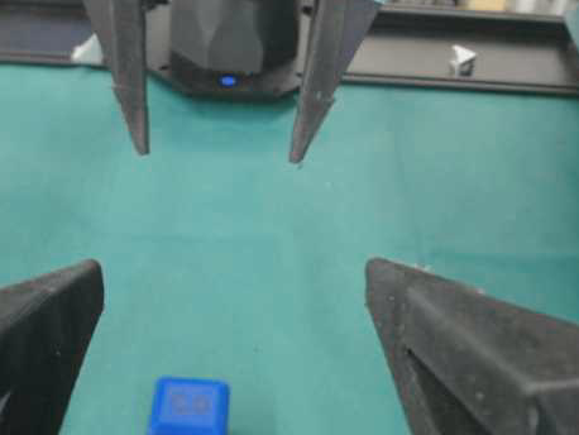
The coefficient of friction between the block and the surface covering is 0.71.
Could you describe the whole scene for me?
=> A camera looks out between dark gripper fingers at a flat work area covered in green material, with a small block near the bottom edge. At the far side, another pair of dark pointed fingers hangs down in front of a dark device with a small glowing light. A dark rail or tray-like edge runs along the back, with a small shiny piece resting on it.
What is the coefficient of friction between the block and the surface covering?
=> The coefficient of friction between them is 0.71.
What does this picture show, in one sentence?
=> It shows a close-up view from a robot gripper over a covered work surface, with a small block below and a second set of gripper fingers opposite.
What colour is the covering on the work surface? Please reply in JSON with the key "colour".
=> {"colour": "green"}
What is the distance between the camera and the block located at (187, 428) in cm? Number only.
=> 39.9
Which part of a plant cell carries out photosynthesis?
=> Photosynthesis takes place in the chloroplasts.
